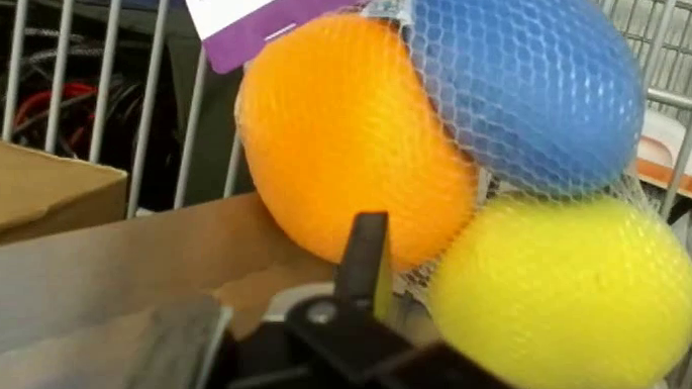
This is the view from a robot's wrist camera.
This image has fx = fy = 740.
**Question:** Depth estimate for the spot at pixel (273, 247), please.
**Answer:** It's 26.1 cm away.

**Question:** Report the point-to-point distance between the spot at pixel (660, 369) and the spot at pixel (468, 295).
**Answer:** My estimate is 6.2 cm.

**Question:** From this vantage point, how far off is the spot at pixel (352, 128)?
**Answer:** Roughly 21.5 cm.

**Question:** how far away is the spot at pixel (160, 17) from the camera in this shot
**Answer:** That's 29.5 cm.

